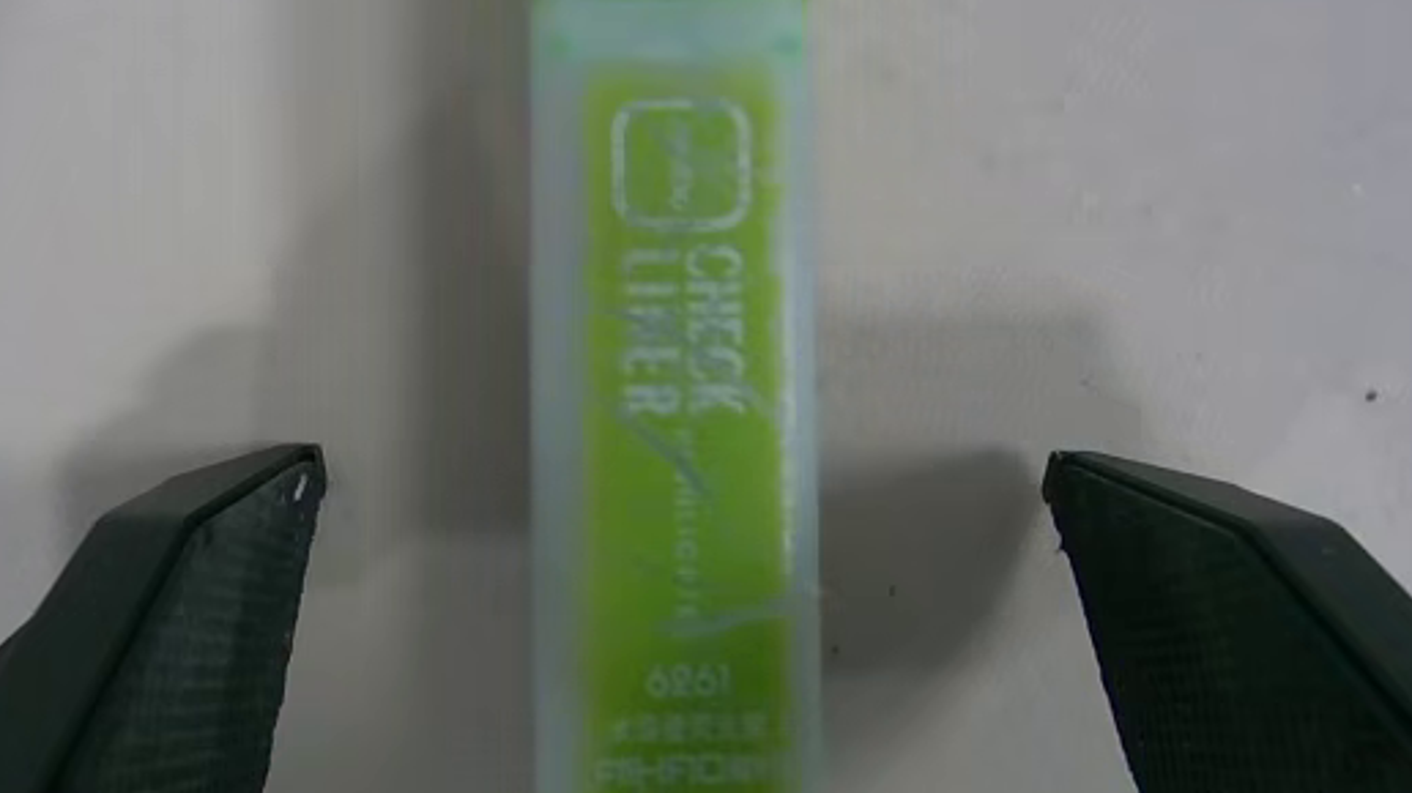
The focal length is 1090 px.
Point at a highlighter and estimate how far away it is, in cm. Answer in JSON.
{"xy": [666, 425], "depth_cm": 8.1}
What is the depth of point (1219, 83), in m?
0.106
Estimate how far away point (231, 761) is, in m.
0.079
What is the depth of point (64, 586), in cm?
6.9
